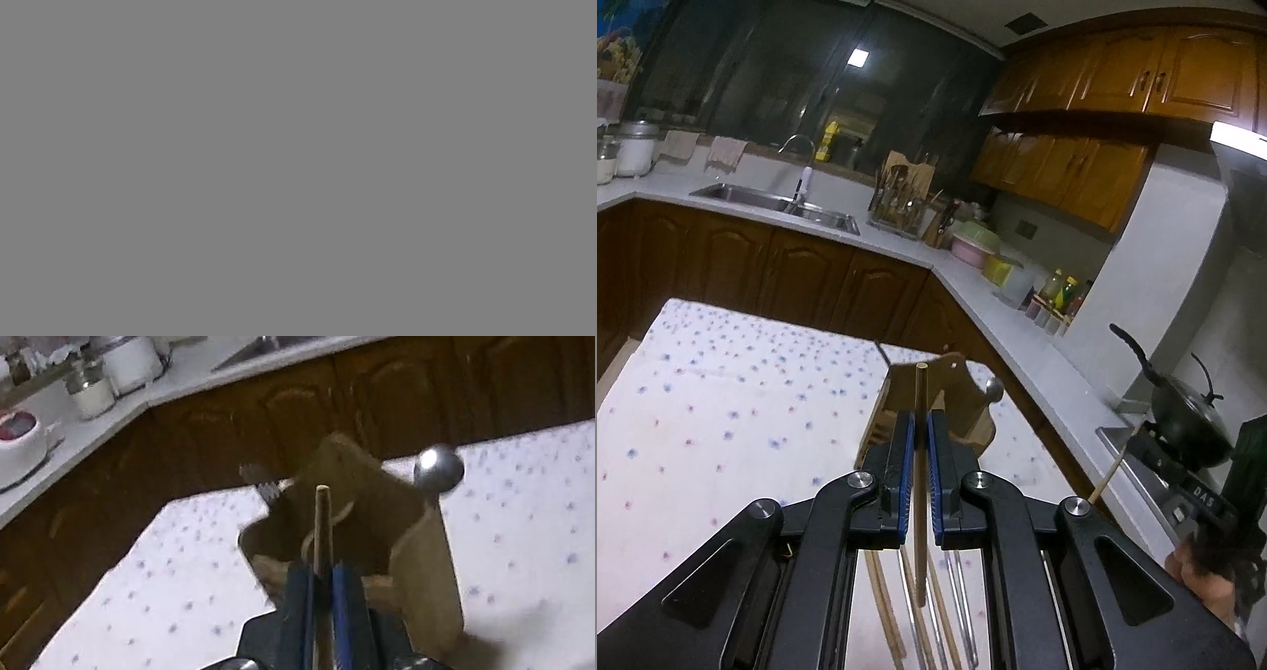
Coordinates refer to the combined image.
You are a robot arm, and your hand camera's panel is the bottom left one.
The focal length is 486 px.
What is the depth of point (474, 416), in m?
1.358
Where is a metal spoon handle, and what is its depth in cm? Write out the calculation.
Position in the image: (439, 467)
Edges: (420, 488), (457, 451)
Apparent size = sqrt((457 - 420)^2 + (488 - 451)^2) = 52 px
Real size ≈ 3.5 cm
Distance from the camera = focal length * real size / apparent size = 486 * 3.5 / 52 = 32.7 cm
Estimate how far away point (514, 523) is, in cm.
47.3
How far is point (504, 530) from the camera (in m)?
0.468
